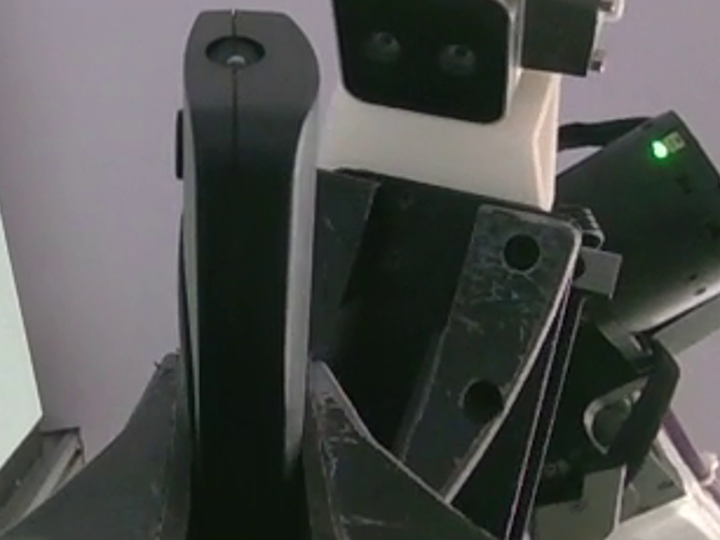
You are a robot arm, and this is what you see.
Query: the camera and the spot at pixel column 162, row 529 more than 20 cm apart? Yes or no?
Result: No.
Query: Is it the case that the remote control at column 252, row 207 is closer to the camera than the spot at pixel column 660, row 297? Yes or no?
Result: Yes.
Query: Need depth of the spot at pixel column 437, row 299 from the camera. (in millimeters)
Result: Roughly 212 mm from the viewpoint.
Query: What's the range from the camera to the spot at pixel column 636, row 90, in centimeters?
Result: It's 75.7 cm away.
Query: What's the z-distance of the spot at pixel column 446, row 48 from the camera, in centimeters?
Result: 21.7 cm.
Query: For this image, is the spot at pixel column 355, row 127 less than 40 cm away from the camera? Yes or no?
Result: Yes.
